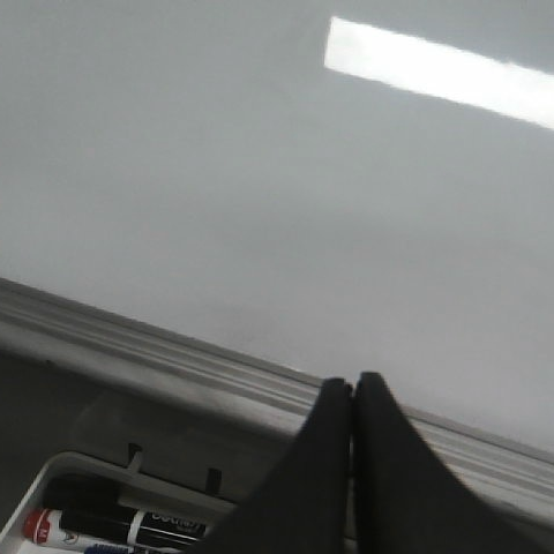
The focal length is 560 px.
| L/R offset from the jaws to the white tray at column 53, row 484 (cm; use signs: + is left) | 14.6 |
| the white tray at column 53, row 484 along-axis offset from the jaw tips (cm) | 12.5 |
